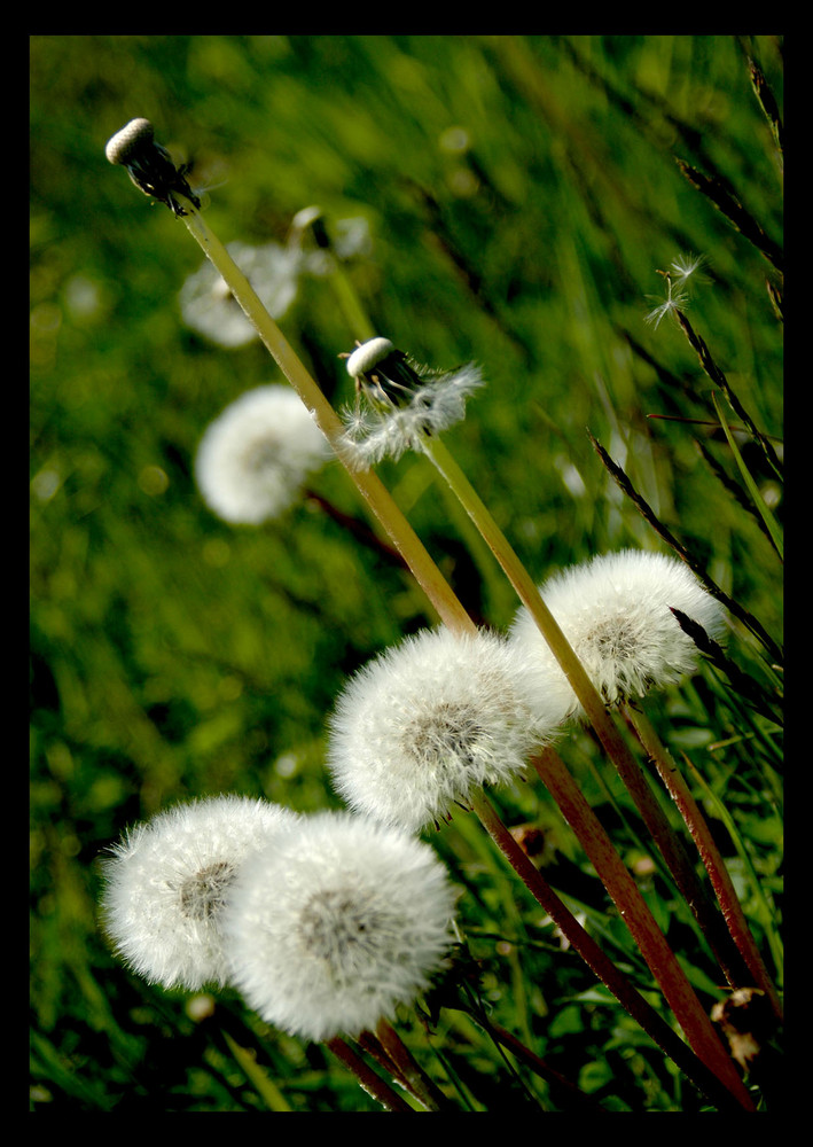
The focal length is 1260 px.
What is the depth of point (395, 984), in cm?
19.8
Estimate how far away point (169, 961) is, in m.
0.227
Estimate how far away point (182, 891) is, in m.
0.229
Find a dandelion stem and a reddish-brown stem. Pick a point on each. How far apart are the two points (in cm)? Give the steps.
Dandelion stem: at (327, 423), depth ≈ 23.2 cm
Reddish-brown stem: at (617, 983), depth ≈ 22.7 cm
Difference across the image ≈ 11.4 cm
Depth difference = 23.2 - 22.7 = 0.5 cm
Straight-line distance = sqrt(difference across the image^2 + depth difference^2) = sqrt(11.4^2 + 0.5^2) = 11.4 cm
